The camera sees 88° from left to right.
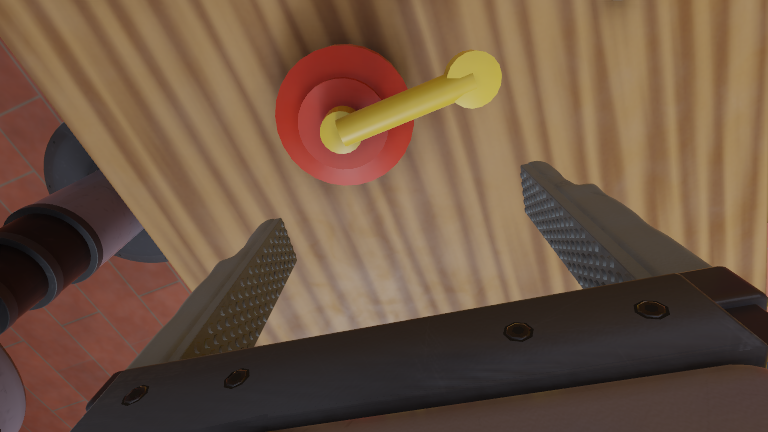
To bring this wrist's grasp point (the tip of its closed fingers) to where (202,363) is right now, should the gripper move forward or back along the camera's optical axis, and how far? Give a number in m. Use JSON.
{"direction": "back", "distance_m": 0.107}

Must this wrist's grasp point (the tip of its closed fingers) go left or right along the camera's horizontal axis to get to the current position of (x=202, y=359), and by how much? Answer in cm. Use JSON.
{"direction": "left", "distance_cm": 4.5}

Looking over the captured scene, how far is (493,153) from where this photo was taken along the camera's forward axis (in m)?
0.376

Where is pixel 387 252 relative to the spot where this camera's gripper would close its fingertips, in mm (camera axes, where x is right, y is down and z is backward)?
(-5, 39, -234)

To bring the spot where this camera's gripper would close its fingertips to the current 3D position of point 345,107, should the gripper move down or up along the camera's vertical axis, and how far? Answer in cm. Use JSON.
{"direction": "up", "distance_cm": 7.8}

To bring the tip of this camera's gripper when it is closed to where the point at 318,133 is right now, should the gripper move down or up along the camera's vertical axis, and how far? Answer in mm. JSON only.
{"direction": "up", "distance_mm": 62}

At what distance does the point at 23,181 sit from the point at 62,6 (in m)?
1.251

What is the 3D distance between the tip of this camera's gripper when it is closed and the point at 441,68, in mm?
206

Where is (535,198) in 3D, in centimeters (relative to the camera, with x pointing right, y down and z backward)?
(6.0, -0.7, -15.8)

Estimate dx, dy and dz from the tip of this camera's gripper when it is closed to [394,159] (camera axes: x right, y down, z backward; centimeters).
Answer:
(0.0, -4.6, -14.2)

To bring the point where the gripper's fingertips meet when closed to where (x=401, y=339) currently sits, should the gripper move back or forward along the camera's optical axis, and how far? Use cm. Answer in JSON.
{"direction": "back", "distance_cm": 11.5}

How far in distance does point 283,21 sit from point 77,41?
0.171 metres

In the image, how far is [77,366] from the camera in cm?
154.8

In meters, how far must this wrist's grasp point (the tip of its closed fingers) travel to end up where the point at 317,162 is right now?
0.156

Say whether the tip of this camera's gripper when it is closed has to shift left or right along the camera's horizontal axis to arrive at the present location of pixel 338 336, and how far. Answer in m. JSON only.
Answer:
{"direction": "left", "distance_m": 0.017}

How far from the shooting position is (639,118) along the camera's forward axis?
1.200 ft

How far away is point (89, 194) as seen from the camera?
775 mm

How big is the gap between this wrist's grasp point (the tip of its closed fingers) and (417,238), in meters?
0.230

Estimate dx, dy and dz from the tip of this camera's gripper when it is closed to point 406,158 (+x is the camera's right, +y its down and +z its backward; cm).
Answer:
(1.3, -5.4, -19.1)

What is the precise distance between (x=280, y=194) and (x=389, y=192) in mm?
107
